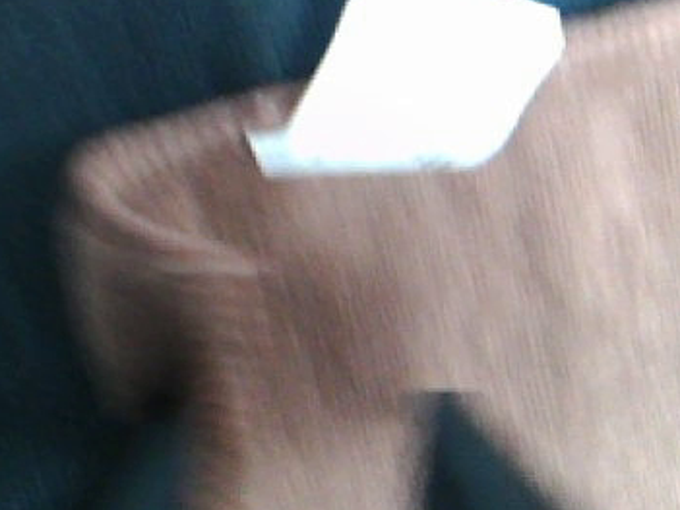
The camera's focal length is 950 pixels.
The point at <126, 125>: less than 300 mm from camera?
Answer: yep
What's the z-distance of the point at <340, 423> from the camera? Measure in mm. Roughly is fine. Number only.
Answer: 133
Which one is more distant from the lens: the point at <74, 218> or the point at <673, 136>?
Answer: point at <673, 136>
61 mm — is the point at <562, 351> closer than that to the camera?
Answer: nope
